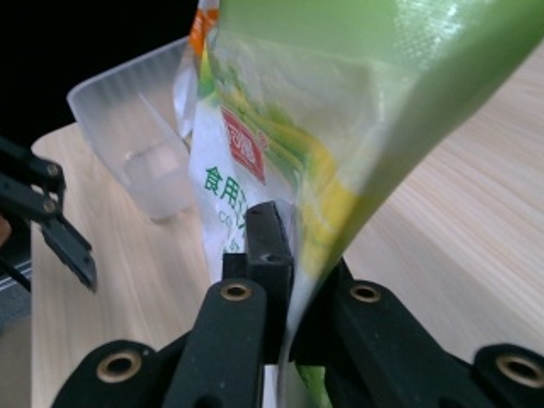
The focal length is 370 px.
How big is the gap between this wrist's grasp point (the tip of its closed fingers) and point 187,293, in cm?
18.1

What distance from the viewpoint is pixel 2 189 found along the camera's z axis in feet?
0.60

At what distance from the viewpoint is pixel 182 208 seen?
327 mm

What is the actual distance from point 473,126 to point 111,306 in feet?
1.15

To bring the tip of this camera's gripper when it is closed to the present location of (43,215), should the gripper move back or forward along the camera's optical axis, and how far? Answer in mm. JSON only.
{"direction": "forward", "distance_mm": 68}

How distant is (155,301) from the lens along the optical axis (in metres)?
0.27

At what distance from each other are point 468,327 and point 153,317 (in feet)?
0.67

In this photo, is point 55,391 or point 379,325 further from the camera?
point 55,391

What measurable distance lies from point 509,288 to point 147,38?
97.1 centimetres

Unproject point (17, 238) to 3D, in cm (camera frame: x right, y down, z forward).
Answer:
(-83.1, 11.4, 113.7)

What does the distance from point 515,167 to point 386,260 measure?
14.0cm

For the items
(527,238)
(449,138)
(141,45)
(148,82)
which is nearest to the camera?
(527,238)

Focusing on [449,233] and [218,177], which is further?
[449,233]

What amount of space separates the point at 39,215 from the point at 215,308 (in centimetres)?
16.0

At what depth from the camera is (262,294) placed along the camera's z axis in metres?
0.07

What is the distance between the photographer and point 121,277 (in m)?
0.29

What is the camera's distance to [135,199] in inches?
11.74

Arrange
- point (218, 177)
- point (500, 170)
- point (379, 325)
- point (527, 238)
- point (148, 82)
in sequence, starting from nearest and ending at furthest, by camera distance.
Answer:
point (379, 325) → point (218, 177) → point (527, 238) → point (500, 170) → point (148, 82)

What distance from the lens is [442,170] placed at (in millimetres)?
319

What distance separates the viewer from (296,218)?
88 mm

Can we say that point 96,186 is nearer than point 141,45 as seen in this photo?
Yes

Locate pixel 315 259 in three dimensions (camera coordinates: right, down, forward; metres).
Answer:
(0.008, 0.011, 0.073)

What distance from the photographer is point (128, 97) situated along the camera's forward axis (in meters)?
0.37

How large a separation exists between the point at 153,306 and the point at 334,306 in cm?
22.6

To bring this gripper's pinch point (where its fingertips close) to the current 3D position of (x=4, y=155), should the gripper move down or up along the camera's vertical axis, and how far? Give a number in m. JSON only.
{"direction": "up", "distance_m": 0.035}

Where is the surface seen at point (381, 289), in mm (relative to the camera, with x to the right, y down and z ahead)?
(21, 17, 74)

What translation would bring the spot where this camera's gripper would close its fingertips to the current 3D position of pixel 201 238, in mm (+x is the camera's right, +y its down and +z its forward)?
(-59, 23, 196)
